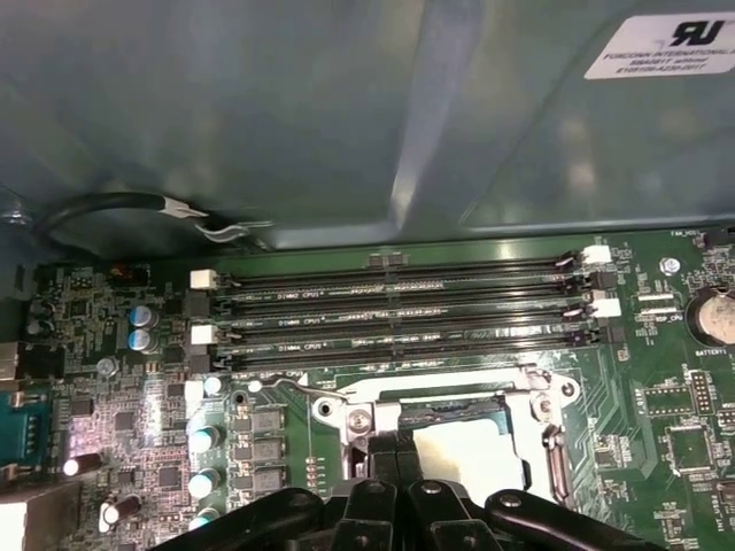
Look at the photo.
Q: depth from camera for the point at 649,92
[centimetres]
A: I'd estimate 9.6 centimetres.
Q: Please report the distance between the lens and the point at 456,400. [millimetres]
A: It's roughly 172 millimetres from the lens.
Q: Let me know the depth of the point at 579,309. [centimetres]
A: Roughly 17.6 centimetres from the viewpoint.
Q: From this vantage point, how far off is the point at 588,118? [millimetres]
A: Maybe 106 millimetres.
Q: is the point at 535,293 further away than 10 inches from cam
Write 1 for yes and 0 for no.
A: 0
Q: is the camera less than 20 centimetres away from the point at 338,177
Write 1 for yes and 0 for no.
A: 1
